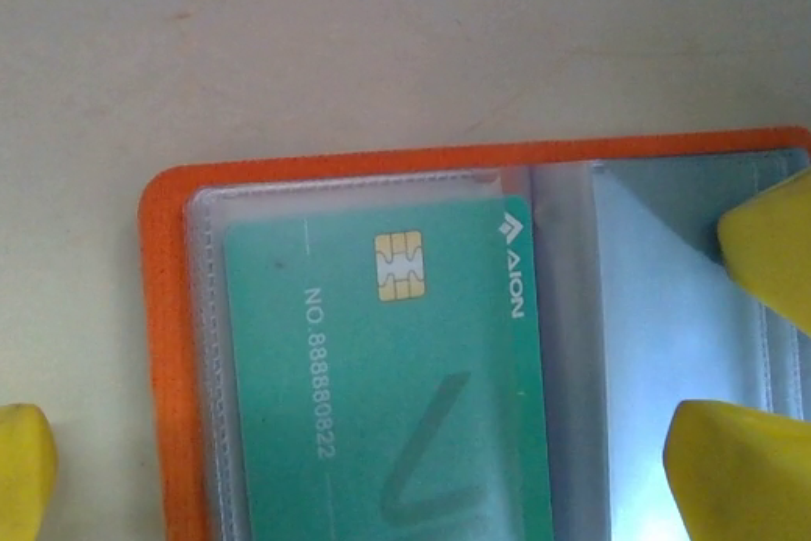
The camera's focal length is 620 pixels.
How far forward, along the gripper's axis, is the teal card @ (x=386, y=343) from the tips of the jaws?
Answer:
roughly 1.4 cm
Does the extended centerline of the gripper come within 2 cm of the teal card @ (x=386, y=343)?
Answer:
yes
